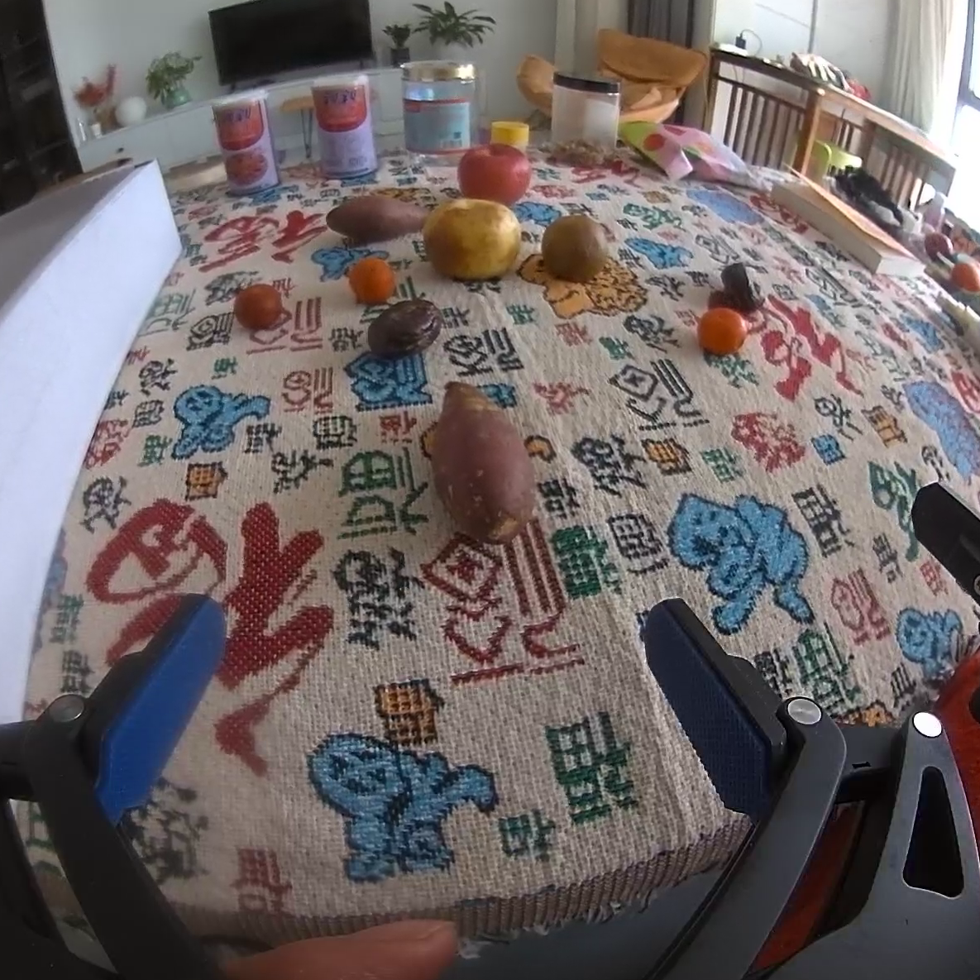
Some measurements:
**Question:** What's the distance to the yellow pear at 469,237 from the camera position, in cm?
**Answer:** 30

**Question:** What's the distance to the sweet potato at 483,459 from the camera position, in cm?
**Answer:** 19

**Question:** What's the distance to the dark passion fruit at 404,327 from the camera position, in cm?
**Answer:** 26

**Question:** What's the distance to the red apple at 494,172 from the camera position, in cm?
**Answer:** 39

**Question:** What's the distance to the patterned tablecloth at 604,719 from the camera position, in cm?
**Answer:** 15

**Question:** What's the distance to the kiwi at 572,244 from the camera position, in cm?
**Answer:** 31

